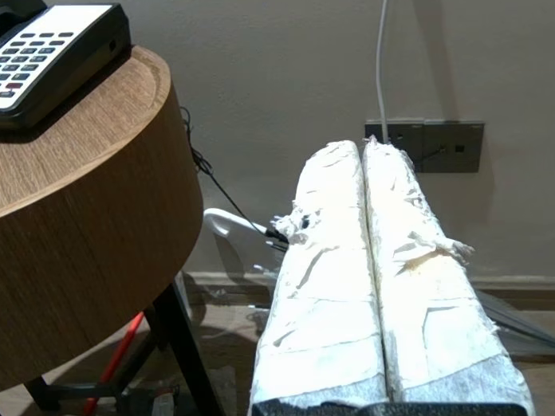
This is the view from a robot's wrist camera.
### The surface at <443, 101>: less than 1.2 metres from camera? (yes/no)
yes

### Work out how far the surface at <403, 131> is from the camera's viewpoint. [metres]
approximately 0.762 metres

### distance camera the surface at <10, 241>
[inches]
approximately 14.7 inches

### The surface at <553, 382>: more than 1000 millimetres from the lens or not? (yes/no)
no

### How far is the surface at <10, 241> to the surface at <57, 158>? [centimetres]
approximately 8.5 centimetres

